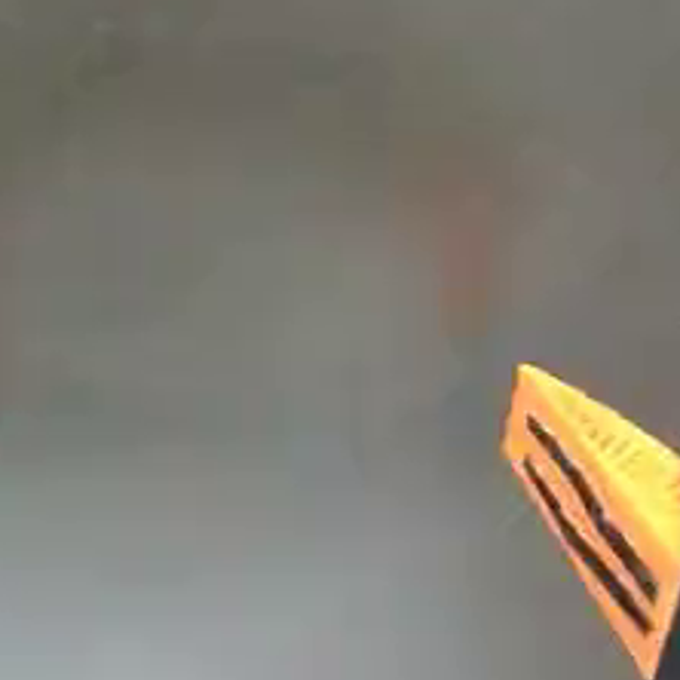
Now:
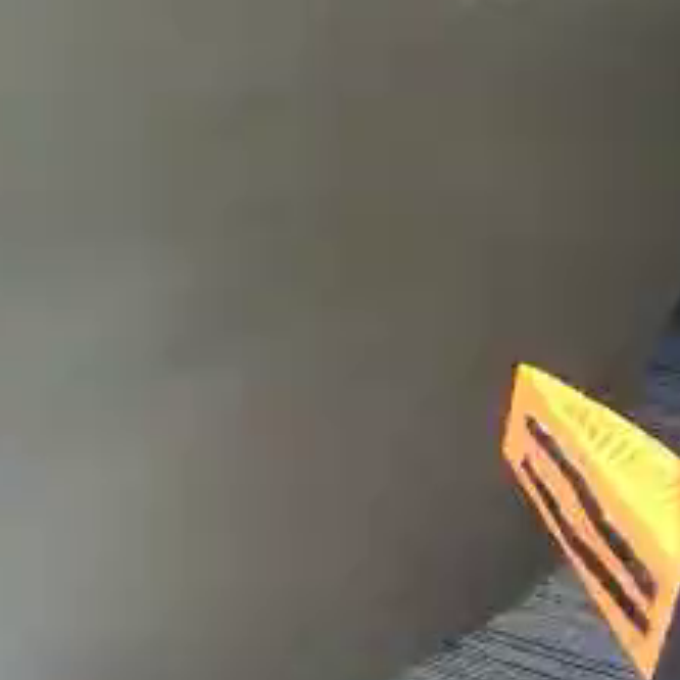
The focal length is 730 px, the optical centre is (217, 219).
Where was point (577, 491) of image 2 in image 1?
on the gripper
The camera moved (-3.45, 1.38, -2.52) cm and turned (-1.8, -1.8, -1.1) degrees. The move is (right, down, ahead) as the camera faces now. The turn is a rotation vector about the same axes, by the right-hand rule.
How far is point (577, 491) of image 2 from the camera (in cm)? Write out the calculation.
Same point in image 1: it moves with the camera, so can't triangulate
Estimated depth ≈ 14.9 cm
